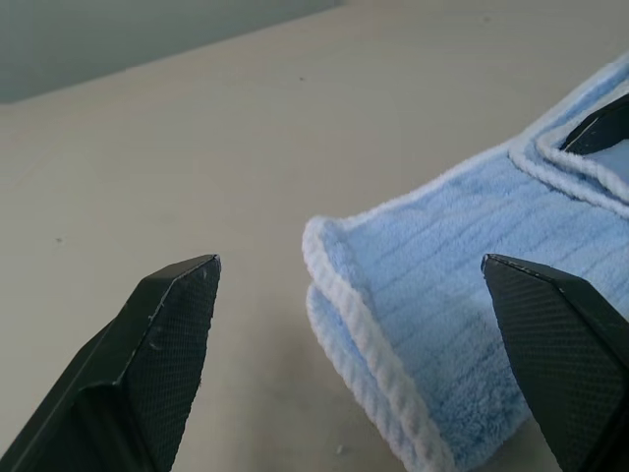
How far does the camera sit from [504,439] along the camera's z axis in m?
0.100

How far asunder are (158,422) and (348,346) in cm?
6.5

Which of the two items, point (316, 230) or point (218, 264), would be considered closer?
point (218, 264)

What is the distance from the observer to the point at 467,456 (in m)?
0.098

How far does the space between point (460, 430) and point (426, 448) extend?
0.45 inches

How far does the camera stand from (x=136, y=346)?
60 millimetres

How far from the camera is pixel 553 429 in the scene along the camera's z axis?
0.072 meters

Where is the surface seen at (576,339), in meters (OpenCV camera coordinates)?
(0.045, 0.018, 0.066)

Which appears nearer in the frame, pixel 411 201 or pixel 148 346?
pixel 148 346

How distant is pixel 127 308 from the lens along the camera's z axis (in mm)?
67

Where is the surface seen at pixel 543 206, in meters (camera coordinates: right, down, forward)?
(0.097, -0.013, 0.163)

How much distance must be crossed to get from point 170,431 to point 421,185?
16.3cm

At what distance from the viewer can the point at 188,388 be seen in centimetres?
7.8

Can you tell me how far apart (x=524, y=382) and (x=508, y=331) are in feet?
0.040

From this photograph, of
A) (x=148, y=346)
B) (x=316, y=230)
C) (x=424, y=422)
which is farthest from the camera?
(x=316, y=230)

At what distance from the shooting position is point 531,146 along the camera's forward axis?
0.192 meters

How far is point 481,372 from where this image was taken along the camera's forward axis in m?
0.108

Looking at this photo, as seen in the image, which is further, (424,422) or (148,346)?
(424,422)

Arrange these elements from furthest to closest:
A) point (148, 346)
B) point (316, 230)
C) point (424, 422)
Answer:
point (316, 230)
point (424, 422)
point (148, 346)

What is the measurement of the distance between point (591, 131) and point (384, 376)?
0.155 m

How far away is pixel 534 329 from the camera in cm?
7.9

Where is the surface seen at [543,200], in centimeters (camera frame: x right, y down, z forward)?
(9.8, -1.6, 16.5)
